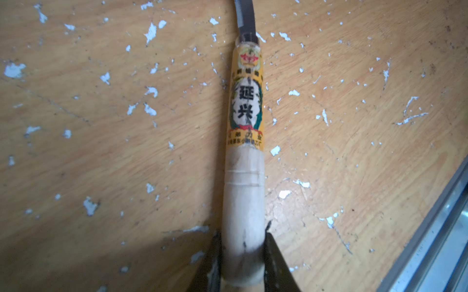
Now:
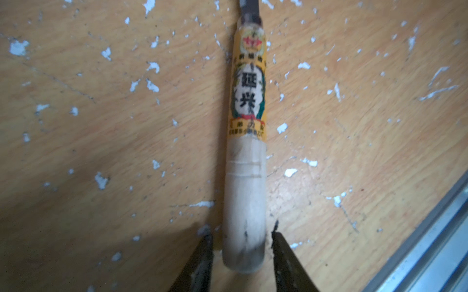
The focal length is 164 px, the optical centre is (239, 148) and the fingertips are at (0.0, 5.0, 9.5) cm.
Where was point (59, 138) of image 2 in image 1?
[48, 161]
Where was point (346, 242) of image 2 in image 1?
[340, 265]
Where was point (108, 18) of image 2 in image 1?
[109, 45]
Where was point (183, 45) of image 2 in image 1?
[181, 72]
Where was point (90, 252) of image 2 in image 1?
[71, 286]
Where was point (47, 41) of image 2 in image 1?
[45, 65]
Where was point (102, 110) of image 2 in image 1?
[97, 133]
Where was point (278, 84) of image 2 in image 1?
[271, 109]
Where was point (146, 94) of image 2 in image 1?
[143, 117]
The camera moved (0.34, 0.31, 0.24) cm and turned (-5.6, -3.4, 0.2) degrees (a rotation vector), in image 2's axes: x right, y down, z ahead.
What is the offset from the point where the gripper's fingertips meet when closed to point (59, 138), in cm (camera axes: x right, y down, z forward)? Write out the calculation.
In image 1: (48, 161)
Lens distortion: small
Corrected for the turn = (48, 161) rotated by (5.6, 3.4, -0.2) degrees = (70, 145)
Parallax in x = 70 - 59 = 11 px
Pixels from centre = 70 - 239 = -169 px
Depth = (focal length * move right - pixels from centre * move ahead) / parallax = (164 * 0.34 - (-169) * 0.24) / 11 = (55.76 - (-40.56)) / 11 = 96.32 / 11 = 8.8 cm
Right of the camera = (x - centre x) * depth / focal length = (59 - 239) * 8.8 / 164 = -9.7 cm
Down from the camera = (y - centre y) * depth / focal length = (138 - 148) * 8.8 / 164 = -0.5 cm
Offset = (right, down, depth) - fingertips = (-9.7, -0.5, 8.8) - (0.0, 5.0, 9.5) = (-9.7, -5.5, -0.7) cm
Would closing now pinch that exact spot? no
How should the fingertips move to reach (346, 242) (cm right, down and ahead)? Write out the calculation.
In image 1: (340, 265)
Lens distortion: small
Corrected for the turn = (340, 265) rotated by (5.6, 3.4, -0.2) degrees = (347, 246)
Parallax in y = 246 - 242 = 4 px, too small to triangulate
Depth by eye: about 11.7 cm
Right of the camera: about 7.6 cm
Down from the camera: about 6.3 cm
Offset = (right, down, depth) - fingertips = (7.6, 6.3, 11.7) - (0.0, 5.0, 9.5) = (7.6, 1.3, 2.2) cm
Would closing now pinch that exact spot? no
